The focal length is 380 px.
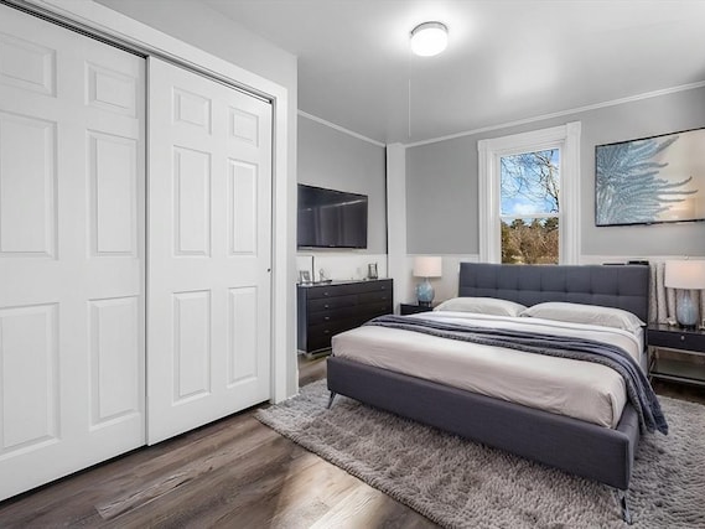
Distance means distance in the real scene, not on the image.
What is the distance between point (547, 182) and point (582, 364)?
3014 mm

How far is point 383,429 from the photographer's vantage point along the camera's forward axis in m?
2.39

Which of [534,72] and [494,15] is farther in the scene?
[534,72]

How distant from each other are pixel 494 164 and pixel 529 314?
2.04 metres

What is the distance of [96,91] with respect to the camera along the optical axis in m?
1.97

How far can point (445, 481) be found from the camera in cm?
186

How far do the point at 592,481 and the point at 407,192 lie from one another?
4152 mm

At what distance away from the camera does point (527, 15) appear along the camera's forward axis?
8.05 ft

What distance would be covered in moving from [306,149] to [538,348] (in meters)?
3.18

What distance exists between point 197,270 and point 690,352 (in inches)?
148

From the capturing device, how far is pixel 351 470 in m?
1.96

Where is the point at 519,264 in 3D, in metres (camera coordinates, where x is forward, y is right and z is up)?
(4.32, 1.89, 0.00)

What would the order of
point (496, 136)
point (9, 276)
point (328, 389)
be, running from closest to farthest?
point (9, 276)
point (328, 389)
point (496, 136)

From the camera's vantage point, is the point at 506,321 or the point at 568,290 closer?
the point at 506,321

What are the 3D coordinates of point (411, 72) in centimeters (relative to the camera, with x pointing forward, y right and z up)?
(324, 50, 163)

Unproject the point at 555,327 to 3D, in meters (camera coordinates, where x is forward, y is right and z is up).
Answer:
(2.91, 1.55, -0.48)

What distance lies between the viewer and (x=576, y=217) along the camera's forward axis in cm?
404

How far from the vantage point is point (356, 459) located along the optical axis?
2.06m

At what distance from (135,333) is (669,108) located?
4.72 metres

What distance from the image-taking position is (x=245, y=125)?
266 centimetres

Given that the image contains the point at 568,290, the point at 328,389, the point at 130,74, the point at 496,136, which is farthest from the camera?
the point at 496,136

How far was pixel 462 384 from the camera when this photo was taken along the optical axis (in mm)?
2126

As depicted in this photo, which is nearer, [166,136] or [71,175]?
[71,175]
